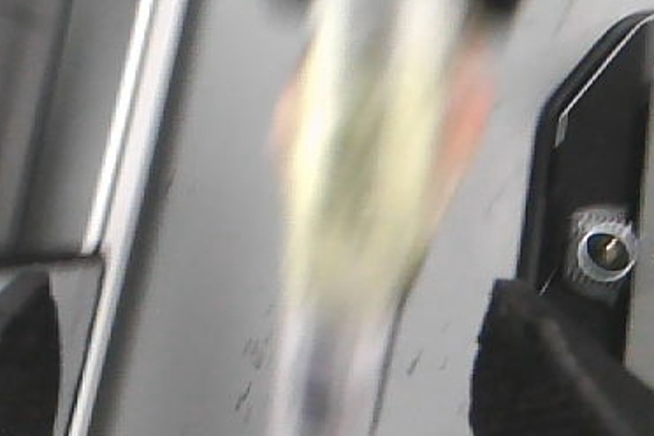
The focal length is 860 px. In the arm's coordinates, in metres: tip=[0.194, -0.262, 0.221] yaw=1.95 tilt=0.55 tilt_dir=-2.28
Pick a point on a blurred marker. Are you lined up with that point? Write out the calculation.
Blurred marker: pixel (364, 145)
Where the gripper would land: (267, 337)
Gap right in the picture: about 0.016 m
Gap up in the picture: about 0.024 m
Picture right, in the arm's axes = (cos(yaw), sin(yaw)) = (cos(1.95), sin(1.95)) = (-0.370, 0.929)
Picture up, in the arm's axes = (-sin(yaw), cos(yaw)) = (-0.929, -0.370)
Move = gap right * picture right + gap up * picture up = 0.016 * (-0.370, 0.929) + 0.024 * (-0.929, -0.370) = (-0.028, 0.006) m
Goal = tip + move = (0.194, -0.262) + (-0.028, 0.006) = (0.166, -0.256) m
Distance to move = sqrt((-0.028)^2 + 0.006^2) = 0.029 m
Lined up (within 0.02 m)? 0.029 >= 0.02, so no
